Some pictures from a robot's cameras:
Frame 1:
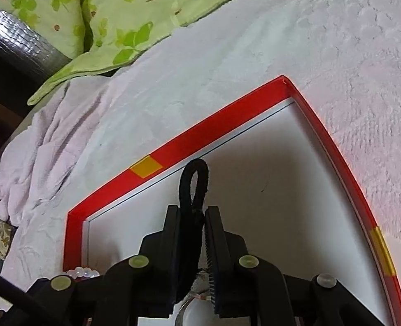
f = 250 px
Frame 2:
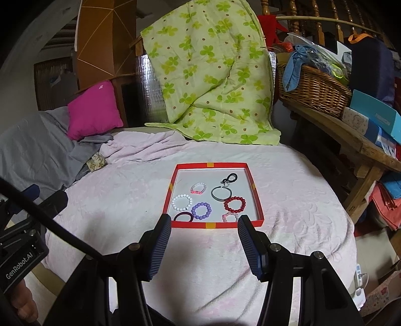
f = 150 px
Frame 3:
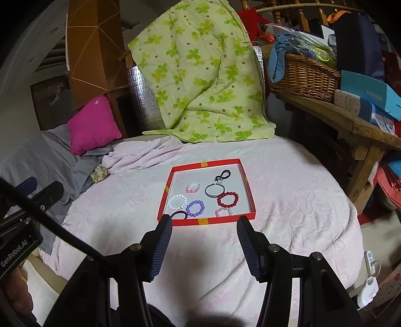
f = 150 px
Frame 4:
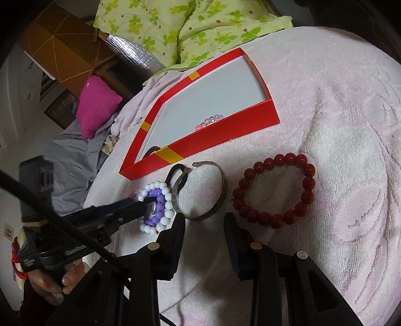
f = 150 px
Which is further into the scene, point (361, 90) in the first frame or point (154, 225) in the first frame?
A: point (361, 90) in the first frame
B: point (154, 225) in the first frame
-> B
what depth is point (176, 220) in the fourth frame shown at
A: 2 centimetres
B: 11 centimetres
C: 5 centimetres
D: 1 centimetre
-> B
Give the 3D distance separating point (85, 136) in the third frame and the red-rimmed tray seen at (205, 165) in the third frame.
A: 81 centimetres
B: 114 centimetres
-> A
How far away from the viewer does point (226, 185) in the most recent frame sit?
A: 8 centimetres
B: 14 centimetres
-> B
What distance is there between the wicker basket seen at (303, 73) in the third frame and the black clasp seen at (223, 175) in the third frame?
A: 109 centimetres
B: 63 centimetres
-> B
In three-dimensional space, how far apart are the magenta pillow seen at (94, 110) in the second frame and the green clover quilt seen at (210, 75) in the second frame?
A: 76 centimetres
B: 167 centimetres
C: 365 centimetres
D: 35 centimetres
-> A
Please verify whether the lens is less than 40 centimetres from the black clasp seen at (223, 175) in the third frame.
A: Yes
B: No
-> B
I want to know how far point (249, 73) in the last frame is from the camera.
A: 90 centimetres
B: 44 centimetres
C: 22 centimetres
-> C
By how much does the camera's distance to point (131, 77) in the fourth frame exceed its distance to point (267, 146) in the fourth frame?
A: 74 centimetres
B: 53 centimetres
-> A
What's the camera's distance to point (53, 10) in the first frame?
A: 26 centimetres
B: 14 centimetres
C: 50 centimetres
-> C
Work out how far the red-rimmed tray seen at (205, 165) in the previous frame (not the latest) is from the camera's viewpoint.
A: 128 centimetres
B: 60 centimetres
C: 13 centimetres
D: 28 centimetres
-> B
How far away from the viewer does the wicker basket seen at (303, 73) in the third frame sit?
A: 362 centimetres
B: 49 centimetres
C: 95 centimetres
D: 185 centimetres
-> B
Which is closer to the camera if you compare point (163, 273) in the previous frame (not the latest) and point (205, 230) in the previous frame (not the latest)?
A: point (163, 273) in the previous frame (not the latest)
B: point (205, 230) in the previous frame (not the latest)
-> A
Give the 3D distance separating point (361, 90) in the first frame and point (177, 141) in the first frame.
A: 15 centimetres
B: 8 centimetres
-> A
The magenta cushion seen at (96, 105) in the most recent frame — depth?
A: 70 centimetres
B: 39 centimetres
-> A
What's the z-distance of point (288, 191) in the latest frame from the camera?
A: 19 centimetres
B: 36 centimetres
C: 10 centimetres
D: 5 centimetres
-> C
